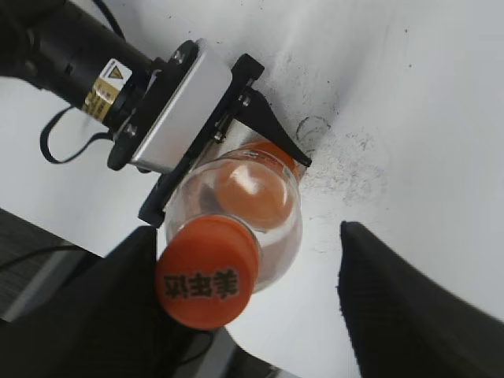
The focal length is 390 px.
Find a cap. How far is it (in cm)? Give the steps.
Position in the image: (207, 269)
Endpoints: (177, 320), (241, 224)
Span in the image = √((241 − 177)² + (320 − 224)²) = 115 px
Real span ≈ 3.2 cm
Distance = focal length × real span / span in the image = 390 × 3.2 / 115 = 10.9 cm
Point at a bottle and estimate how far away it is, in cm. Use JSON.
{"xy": [233, 224], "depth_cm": 11.6}
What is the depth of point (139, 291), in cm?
10.1
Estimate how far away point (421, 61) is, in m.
0.314
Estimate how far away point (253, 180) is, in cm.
15.4
